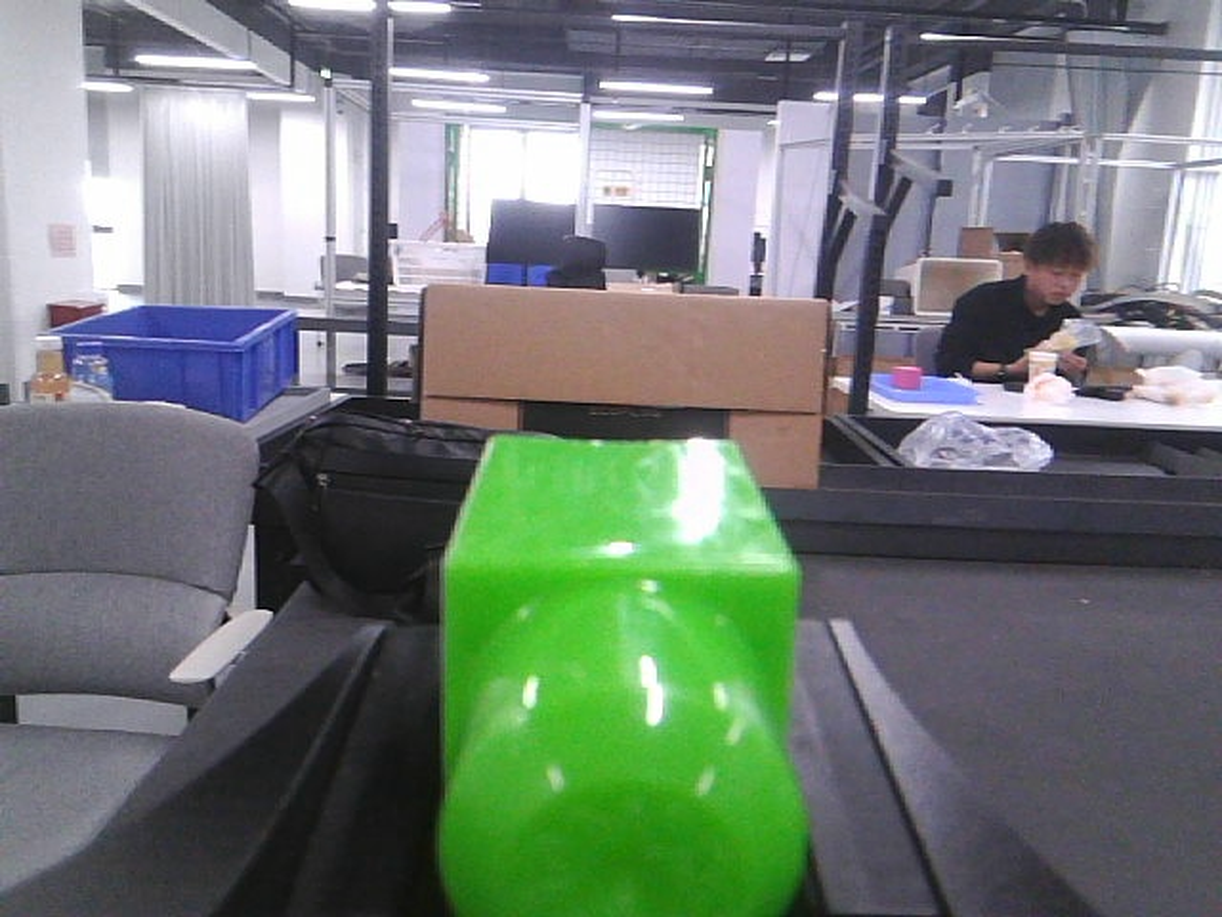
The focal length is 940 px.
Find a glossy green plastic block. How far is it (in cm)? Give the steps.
Pixel: (621, 619)
Opposite edges: (445, 676), (791, 676)
Size in pixels = 791 − 445 = 346 px
True size ≈ 3.1 cm
Distance from the camera = focal length × true size ÷ size in pixels = 940 × 3.1 ÷ 346 = 8.4 cm
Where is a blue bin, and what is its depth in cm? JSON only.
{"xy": [222, 362], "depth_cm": 148.6}
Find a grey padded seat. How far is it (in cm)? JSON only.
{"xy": [125, 497], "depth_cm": 124.1}
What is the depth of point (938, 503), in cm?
104.0
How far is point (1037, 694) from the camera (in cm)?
74.8
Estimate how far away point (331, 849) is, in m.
0.075
